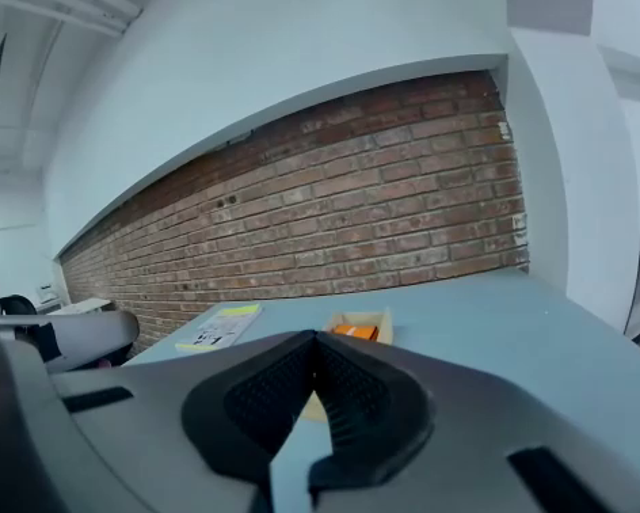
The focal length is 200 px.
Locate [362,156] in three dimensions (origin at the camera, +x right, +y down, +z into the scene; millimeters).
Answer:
(143, -327, 620)

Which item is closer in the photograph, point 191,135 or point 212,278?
point 191,135

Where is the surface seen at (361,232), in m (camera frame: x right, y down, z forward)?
(0.141, -0.080, 0.686)

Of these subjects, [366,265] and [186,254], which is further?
[186,254]

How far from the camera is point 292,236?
757 mm

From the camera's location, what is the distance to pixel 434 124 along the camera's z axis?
0.530 meters

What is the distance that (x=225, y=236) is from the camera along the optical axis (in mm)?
842

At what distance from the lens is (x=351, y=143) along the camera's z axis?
61.7 cm

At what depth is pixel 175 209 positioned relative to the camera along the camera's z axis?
0.896m

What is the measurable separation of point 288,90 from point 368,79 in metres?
0.242

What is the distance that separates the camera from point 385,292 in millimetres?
680

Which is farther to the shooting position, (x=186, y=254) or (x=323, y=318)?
(x=186, y=254)

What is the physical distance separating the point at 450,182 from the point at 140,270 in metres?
1.752

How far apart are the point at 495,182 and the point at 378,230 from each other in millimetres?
430

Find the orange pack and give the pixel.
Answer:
(355,331)

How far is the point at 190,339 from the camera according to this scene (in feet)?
1.872

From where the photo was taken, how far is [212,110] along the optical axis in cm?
57.2

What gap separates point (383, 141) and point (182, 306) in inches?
50.59
